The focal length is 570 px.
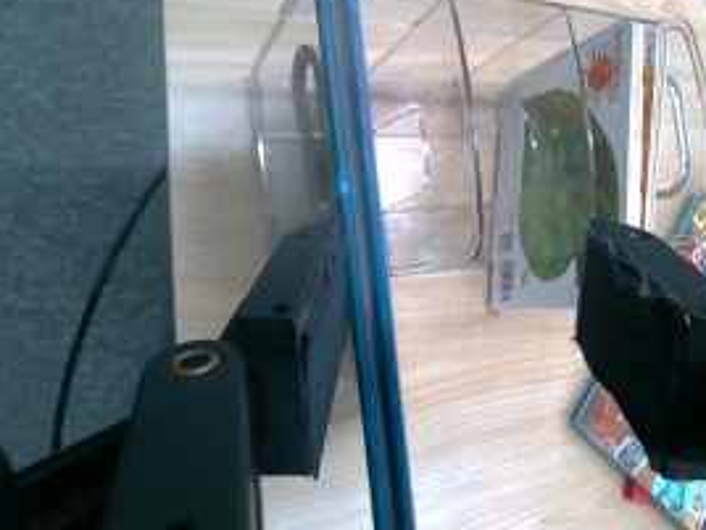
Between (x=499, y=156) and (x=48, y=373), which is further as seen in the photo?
(x=48, y=373)

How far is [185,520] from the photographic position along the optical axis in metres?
0.050

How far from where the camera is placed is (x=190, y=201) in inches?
14.22

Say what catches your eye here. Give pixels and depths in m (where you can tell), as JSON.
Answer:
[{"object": "clear plastic rack", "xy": [404, 154]}, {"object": "green cover", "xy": [562, 191], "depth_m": 0.362}]

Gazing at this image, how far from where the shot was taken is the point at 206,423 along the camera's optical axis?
0.061 m

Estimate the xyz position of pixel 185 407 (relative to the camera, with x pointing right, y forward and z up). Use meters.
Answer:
(-0.018, 0.064, -0.015)

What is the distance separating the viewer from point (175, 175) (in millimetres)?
359

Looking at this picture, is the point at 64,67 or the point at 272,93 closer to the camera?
the point at 272,93

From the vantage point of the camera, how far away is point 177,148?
360 millimetres

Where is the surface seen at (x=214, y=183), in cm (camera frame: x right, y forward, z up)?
(-8.5, 36.6, 5.1)

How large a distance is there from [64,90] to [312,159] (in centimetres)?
71.4

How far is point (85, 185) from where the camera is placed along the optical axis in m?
0.935

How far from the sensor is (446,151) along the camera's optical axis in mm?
429

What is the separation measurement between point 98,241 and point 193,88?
648mm

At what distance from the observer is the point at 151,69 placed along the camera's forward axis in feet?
3.205

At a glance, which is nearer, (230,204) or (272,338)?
(272,338)

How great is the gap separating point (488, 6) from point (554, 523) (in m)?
0.386

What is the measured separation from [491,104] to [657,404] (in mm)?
396
